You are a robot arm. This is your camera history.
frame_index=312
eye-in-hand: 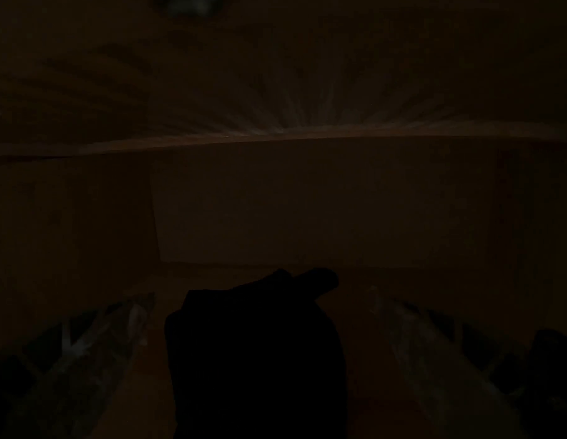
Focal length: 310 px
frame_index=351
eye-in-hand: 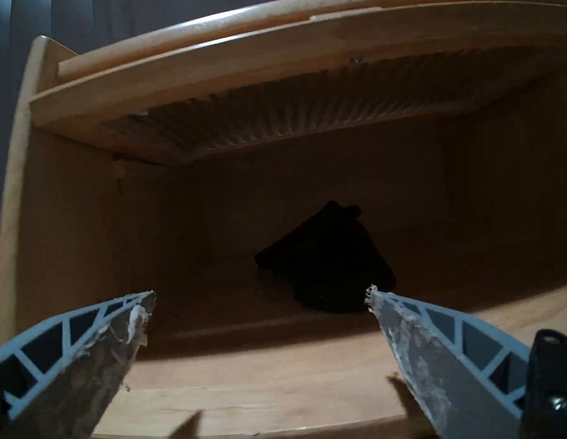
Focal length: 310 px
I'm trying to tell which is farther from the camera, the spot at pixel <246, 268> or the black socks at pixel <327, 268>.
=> spot at pixel <246, 268>
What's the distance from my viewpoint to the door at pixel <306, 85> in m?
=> 0.193
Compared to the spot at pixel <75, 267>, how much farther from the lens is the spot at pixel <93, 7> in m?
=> 0.799
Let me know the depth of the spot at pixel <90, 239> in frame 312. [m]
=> 0.249
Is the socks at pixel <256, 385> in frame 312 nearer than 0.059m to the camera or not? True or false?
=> false
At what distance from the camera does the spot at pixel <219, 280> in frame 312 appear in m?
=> 0.319
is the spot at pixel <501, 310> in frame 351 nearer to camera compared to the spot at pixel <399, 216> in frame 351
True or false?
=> true
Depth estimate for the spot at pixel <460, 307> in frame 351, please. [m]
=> 0.179
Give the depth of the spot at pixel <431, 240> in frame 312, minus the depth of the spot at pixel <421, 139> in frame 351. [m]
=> -0.125
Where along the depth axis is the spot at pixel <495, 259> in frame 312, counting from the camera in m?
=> 0.296
